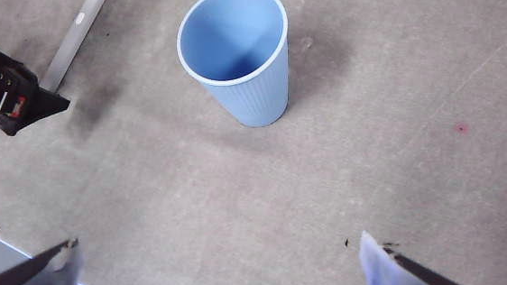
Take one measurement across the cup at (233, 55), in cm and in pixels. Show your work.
Real size ≈ 7.9 cm
Edge pixels: (179, 55), (287, 55)
Apparent size = 287 − 179 = 108 px
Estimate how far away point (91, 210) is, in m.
0.40
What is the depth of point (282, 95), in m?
0.34
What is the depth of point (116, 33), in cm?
46.5
